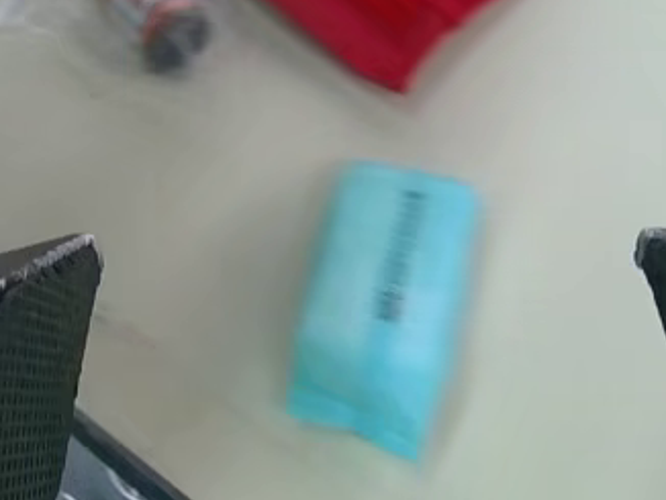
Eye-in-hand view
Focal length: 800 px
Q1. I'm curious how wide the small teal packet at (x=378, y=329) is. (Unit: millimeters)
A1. 44 millimeters

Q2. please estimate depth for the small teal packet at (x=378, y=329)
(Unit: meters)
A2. 0.221 meters

